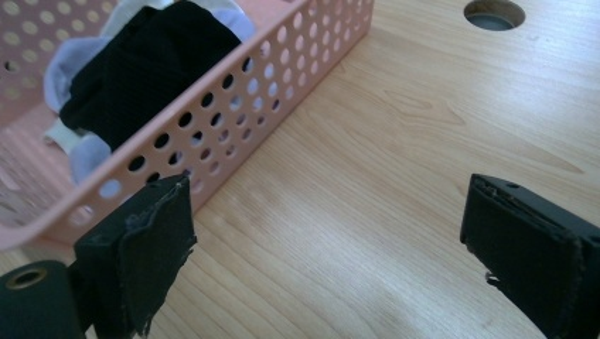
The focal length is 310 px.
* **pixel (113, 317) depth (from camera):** 2.4 inches
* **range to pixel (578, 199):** 7.1 inches
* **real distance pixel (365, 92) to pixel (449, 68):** 2.8 inches
